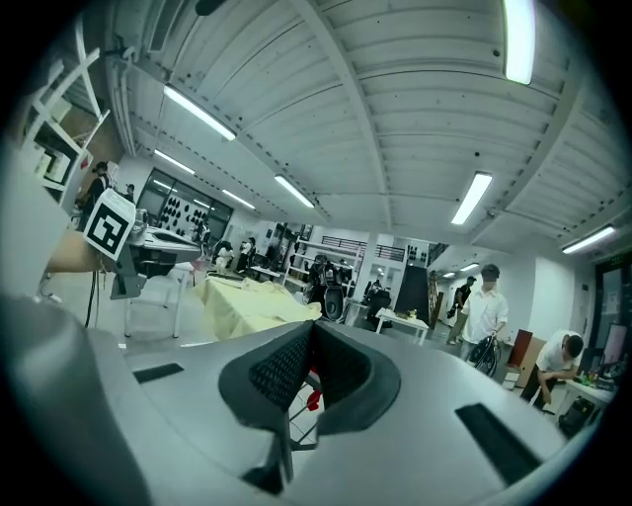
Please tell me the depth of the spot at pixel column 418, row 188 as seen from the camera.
~2.07 m.
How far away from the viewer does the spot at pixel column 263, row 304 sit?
~0.65 m.
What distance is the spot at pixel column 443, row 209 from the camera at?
~2.22 m.
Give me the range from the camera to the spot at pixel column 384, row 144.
~1.57 m.
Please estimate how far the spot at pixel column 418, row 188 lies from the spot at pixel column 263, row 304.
~2.72 m.
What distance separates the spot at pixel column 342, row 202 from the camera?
~3.45 m.
